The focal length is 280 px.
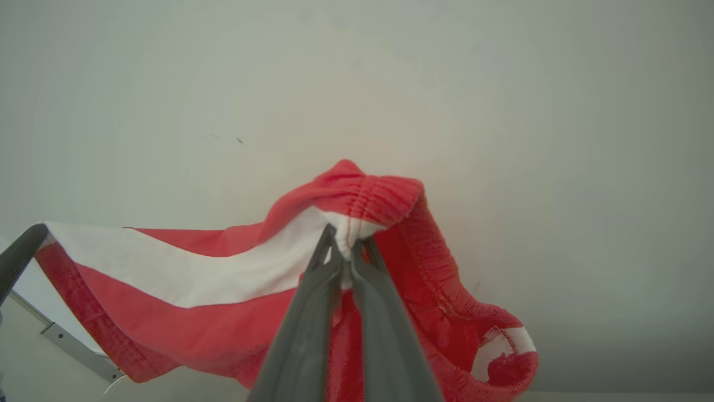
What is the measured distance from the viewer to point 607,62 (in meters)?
0.17

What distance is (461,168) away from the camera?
0.707ft

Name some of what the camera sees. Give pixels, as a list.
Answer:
- garment (168, 319)
- thin metal bar (72, 344)

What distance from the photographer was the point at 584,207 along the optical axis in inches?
8.25

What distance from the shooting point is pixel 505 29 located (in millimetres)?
175

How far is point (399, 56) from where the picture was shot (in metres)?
0.19

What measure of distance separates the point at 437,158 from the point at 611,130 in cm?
11.6

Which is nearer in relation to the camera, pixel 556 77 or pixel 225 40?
pixel 556 77

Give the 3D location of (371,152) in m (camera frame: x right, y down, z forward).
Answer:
(0.012, -0.039, 0.224)

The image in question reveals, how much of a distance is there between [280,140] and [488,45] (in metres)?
0.18

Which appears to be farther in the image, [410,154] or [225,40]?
[225,40]

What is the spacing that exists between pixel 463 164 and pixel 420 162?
0.109 ft

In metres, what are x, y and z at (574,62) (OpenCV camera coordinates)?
(0.145, -0.091, 0.176)

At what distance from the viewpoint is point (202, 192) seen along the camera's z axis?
322mm

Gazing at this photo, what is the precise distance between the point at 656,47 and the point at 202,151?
1.260 feet

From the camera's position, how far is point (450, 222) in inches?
9.57

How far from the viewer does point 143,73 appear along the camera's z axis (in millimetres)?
279
